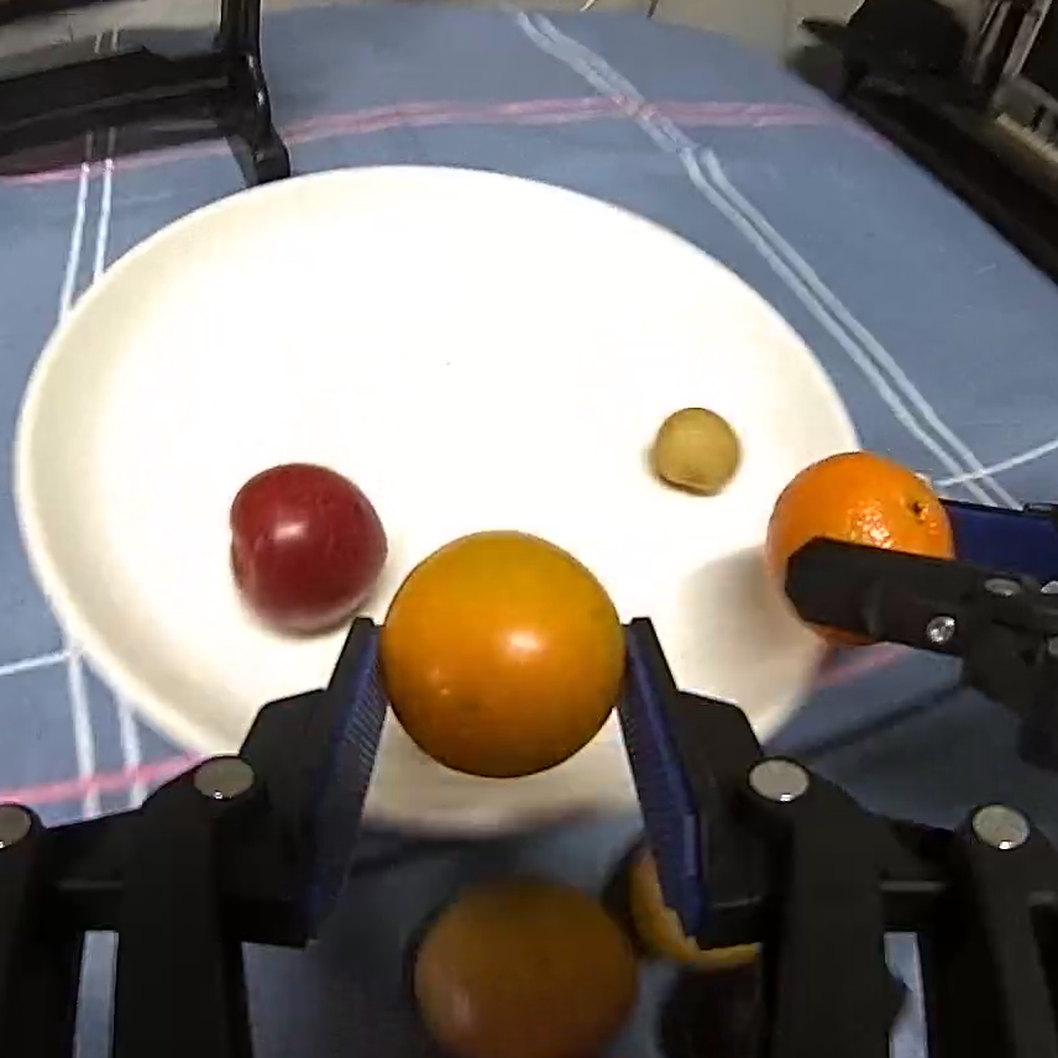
<question>width of the smooth orange fruit located at 501,637? Use mm. No need to be exact.</question>
<answer>About 36 millimetres.</answer>
<question>So how far away from us is the white plate located at 481,346 in this picture? Use mm. No need to be exact.</question>
<answer>About 272 millimetres.</answer>
<question>Does the red fruit located at 309,546 measure less than 20 millimetres from side to side? Write 1 for yes and 0 for no.</question>
<answer>0</answer>
<question>depth of the smooth orange fruit located at 501,637
Use mm. No need to be exact.</question>
<answer>About 101 millimetres.</answer>
